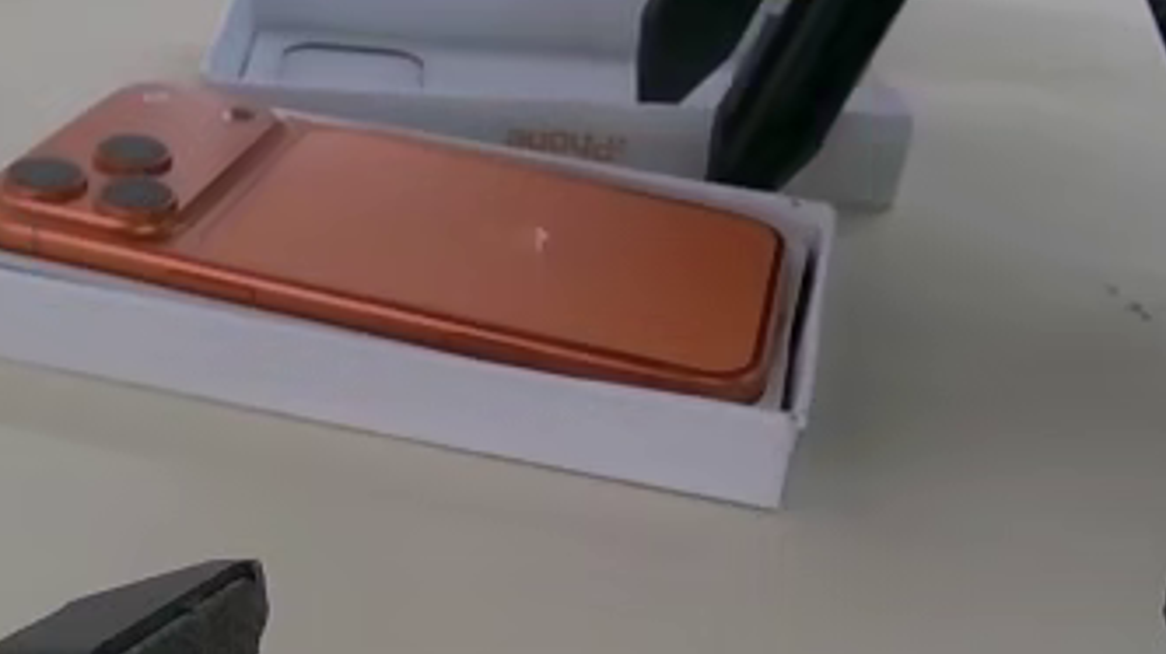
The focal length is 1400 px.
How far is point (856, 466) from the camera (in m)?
0.269
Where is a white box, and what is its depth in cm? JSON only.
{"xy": [446, 50], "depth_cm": 39.8}
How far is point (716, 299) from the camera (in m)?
0.271
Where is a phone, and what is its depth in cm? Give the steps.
Location: (190, 190)
Opposite edges: (33, 154), (778, 319)
Apparent size = √((778 - 33)² + (319 - 154)²) = 763 px
Actual size ≈ 14.9 cm
Distance = focal length · actual size / apparent size = 1400 · 14.9 / 763 = 27.3 cm
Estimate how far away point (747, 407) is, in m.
0.244
